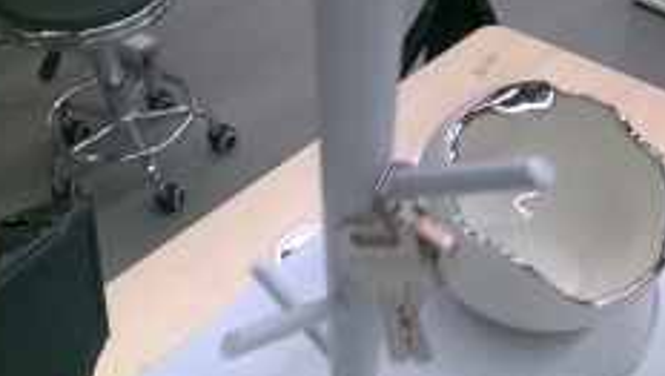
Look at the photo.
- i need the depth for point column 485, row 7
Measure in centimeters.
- About 135.0 cm
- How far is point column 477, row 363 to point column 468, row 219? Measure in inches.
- About 3.0 in
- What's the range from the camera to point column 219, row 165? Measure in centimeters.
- About 141.9 cm
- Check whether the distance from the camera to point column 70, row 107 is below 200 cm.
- Yes
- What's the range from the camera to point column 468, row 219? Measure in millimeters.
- About 317 mm
